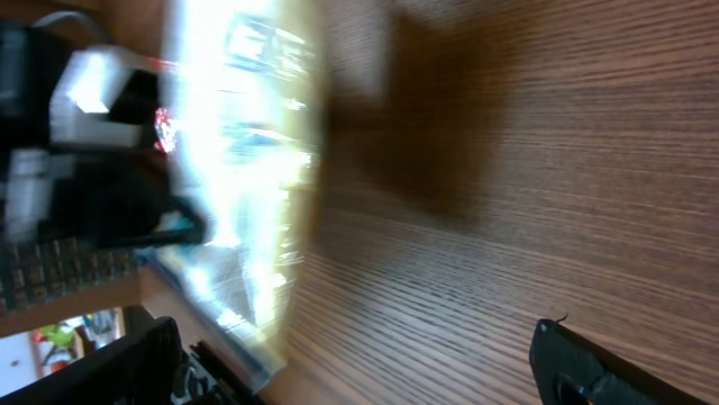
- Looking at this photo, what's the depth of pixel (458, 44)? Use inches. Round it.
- 8 inches
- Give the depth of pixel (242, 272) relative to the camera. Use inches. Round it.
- 8 inches
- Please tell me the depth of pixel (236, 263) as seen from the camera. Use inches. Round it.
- 8 inches
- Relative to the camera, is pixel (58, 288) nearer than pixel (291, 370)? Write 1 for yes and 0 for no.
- 0
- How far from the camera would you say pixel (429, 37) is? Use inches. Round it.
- 9 inches
